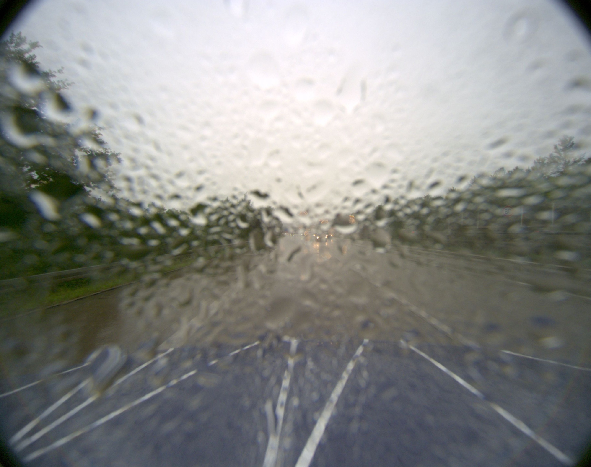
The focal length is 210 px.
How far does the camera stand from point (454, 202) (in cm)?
4978

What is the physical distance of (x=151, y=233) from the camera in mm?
42112

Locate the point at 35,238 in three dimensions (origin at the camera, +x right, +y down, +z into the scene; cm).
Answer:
(-1119, 10, 890)

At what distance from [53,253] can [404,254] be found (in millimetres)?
17523

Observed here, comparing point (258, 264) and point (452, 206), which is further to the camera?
point (452, 206)

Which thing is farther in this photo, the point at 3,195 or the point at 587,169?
the point at 587,169

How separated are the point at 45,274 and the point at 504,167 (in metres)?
105

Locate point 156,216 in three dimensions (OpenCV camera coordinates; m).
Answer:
(-29.60, -4.08, 43.84)

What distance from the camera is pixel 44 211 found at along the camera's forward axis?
8.12 m

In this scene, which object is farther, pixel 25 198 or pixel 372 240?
pixel 372 240

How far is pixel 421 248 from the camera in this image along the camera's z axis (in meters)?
17.9

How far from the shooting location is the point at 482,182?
144 ft

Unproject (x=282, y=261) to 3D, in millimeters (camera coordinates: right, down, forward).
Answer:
(-810, 1496, 12154)

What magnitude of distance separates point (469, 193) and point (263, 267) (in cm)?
5254

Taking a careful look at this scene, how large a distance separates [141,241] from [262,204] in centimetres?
2660

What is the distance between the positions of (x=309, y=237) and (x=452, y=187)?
38798 millimetres

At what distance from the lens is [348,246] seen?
20.8m

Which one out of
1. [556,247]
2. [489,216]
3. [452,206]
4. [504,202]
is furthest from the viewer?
[452,206]

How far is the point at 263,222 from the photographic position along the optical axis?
186 ft

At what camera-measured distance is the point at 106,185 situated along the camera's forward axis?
8.84 meters

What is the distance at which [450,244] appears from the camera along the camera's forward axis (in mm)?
15023

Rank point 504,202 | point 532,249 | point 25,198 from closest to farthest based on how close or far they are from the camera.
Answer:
1. point 25,198
2. point 532,249
3. point 504,202

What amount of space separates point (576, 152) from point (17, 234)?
73744 mm
